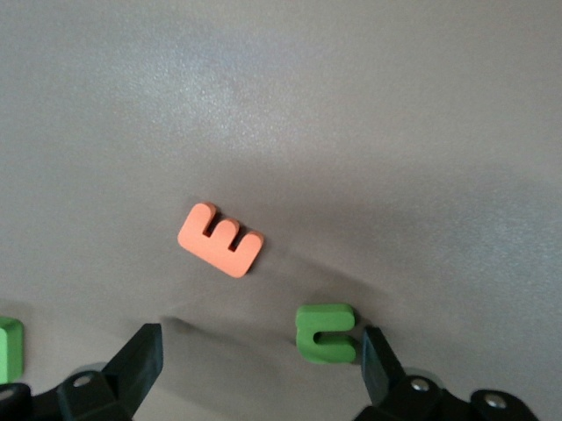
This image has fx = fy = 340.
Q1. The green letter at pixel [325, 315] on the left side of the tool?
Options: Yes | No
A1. No

